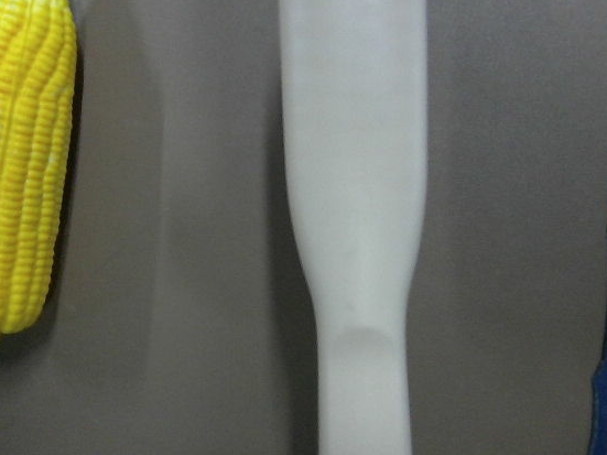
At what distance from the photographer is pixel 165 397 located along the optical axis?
257 mm

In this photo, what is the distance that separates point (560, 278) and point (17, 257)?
239 millimetres

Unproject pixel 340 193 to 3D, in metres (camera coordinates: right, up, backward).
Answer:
(0.010, 0.009, -0.134)

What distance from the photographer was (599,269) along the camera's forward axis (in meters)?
0.22

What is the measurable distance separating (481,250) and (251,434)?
0.14m

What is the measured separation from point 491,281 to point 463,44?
0.11 metres

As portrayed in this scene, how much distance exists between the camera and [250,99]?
24.3cm

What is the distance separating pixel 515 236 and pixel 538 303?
31 millimetres

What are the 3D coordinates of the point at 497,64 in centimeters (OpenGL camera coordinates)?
(8.5, 7.2, -22.1)

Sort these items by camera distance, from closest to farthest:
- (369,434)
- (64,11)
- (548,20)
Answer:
(369,434) < (548,20) < (64,11)

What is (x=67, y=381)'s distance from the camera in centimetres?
26.7

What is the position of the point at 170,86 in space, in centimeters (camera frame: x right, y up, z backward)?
(-6.6, 7.0, -25.1)

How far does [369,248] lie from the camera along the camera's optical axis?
13.4cm

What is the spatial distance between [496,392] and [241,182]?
0.15 meters

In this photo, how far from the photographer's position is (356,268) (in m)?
0.13

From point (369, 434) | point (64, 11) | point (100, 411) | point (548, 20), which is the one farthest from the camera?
point (100, 411)

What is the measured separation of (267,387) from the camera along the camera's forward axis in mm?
247

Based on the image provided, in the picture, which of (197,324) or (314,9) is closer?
(314,9)

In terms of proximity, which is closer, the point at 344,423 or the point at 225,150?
the point at 344,423

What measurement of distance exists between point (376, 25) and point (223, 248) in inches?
5.69

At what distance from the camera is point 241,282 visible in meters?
0.25

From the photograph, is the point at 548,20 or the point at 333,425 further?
the point at 548,20

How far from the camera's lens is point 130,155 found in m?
0.26
